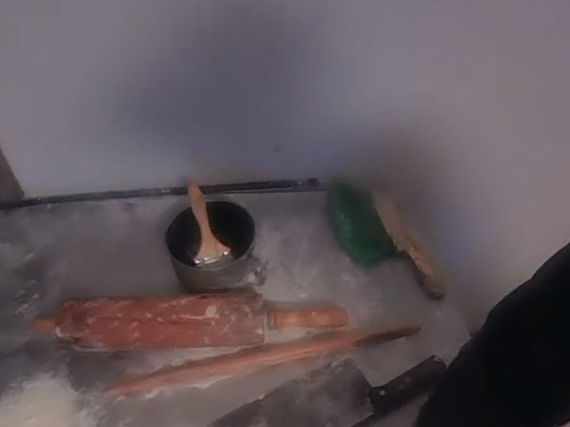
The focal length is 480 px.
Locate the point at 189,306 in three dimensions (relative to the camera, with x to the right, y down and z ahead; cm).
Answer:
(-14.1, 13.7, 71.0)

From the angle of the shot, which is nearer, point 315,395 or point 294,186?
point 315,395

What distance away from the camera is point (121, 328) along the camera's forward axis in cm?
69.7

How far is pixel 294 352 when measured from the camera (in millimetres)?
740

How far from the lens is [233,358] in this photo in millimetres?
733

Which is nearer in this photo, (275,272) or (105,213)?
(275,272)

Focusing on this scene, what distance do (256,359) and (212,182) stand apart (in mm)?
440

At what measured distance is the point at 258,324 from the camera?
714 mm

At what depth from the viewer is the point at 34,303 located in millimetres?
807

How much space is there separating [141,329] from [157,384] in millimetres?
86

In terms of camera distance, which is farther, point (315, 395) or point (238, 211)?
point (238, 211)

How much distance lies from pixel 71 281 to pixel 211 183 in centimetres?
34.5

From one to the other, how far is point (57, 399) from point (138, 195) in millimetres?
460

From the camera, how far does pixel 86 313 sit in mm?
701

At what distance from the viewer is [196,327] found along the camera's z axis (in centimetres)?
69.9

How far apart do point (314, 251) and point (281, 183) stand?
20.7 cm

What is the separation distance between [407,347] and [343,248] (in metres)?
0.220

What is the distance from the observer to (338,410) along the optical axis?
0.674m

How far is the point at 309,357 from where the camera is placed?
0.735 metres

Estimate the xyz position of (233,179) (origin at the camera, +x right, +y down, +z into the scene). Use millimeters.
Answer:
(-113, -74, 1045)

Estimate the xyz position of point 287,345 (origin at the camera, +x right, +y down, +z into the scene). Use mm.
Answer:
(3, 205, 749)

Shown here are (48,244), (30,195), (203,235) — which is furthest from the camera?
(30,195)

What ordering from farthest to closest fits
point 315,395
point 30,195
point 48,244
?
point 30,195
point 48,244
point 315,395
